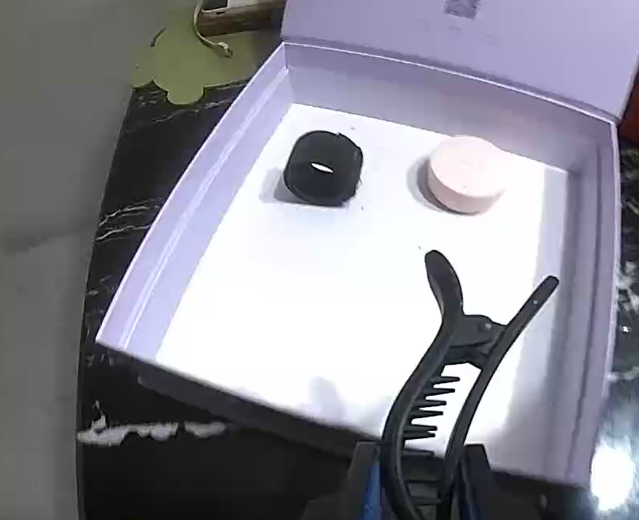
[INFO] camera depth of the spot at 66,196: 0.668 m
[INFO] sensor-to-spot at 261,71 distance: 0.296 m
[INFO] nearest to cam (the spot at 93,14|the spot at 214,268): the spot at 214,268
